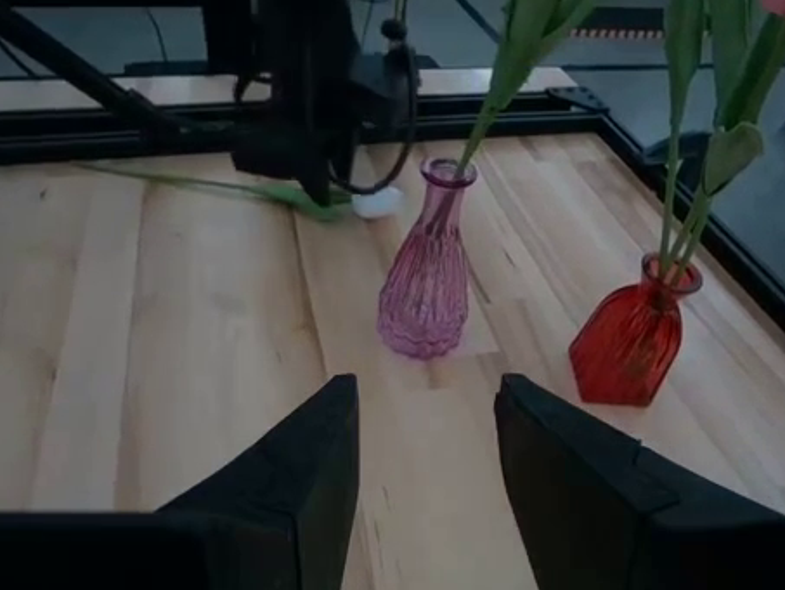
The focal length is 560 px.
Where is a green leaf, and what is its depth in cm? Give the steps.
Pixel: (733, 150)
Endpoints: (711, 137), (741, 171)
Apparent span = sqrt((741 - 711)^2 + (171 - 137)^2) = 45 px
Real span ≈ 1.8 cm
Depth = focal length * real span / apparent span = 560 * 1.8 / 45 = 22.4 cm
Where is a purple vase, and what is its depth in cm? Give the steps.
Pixel: (421, 299)
Endpoints: (395, 255), (464, 261)
Apparent span = sqrt((464 - 395)^2 + (261 - 255)^2) = 69 px
Real span ≈ 4.7 cm
Depth = focal length * real span / apparent span = 560 * 4.7 / 69 = 38.1 cm
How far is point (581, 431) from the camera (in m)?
0.079
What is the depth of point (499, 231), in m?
0.530
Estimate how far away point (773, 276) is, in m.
0.493
